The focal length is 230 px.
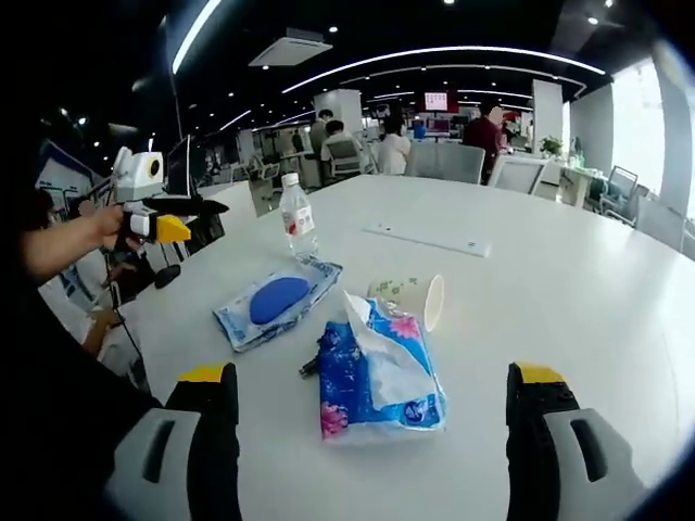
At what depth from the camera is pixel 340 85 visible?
4438mm

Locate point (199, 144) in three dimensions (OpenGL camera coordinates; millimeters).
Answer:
(-4146, 2954, -3948)

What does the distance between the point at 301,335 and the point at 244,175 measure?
534.3 centimetres

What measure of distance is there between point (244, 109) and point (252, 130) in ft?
2.256

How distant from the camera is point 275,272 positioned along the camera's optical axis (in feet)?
1.363

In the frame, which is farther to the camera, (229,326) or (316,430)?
(229,326)

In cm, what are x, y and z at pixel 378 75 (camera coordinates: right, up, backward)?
(25.3, 451.5, -410.9)

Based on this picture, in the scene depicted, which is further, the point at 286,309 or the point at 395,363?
the point at 286,309

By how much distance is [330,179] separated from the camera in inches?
134.63

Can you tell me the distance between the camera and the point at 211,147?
4182 millimetres

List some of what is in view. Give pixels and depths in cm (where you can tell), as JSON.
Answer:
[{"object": "paper cup", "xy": [413, 295], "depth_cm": 26.2}, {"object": "white power strip", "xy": [426, 240], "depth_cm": 49.6}, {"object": "white desk", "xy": [565, 282], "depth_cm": 31.7}, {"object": "flat wet-wipe pack", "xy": [277, 303], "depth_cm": 34.7}, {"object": "clear water bottle", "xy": [298, 221]}, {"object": "blue tissue pack", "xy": [381, 368], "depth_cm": 16.4}]

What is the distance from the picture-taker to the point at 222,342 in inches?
11.54

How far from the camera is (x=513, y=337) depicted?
0.254 metres

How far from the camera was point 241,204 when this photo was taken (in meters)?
1.951

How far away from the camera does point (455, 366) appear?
23.7 cm

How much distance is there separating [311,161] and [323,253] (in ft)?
12.653

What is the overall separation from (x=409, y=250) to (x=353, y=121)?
5466 millimetres

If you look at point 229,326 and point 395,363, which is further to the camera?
point 229,326
